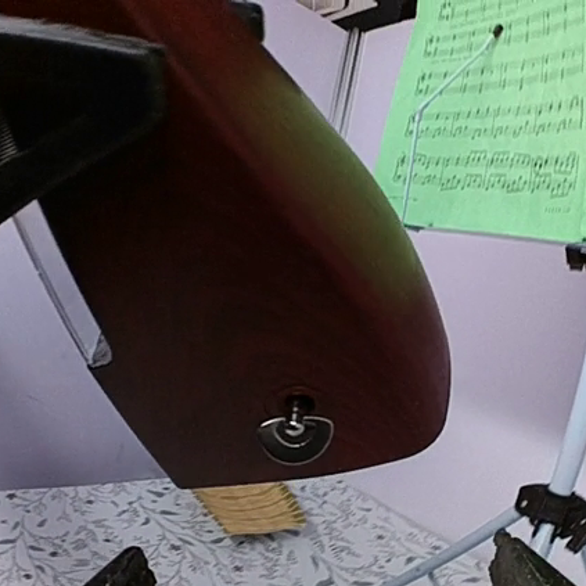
A gripper heading camera-left to come level with the page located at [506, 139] halts here. Which error is this, overshot or stopped short?
Options: overshot | stopped short
Answer:
overshot
Once the photo is flipped left to right, which side of the frame holds the page, left or right?
Options: right | left
Answer:
left
